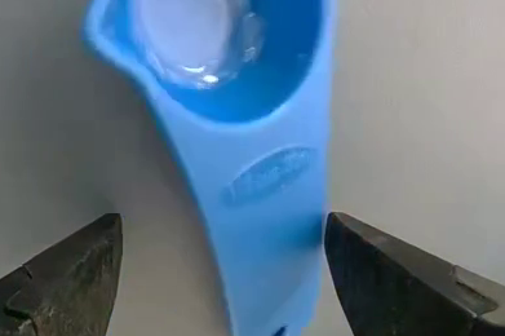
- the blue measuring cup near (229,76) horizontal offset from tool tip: Left 0.3 cm
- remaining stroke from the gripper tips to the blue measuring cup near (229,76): 1.0 cm
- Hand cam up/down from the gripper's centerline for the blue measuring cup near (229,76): Up
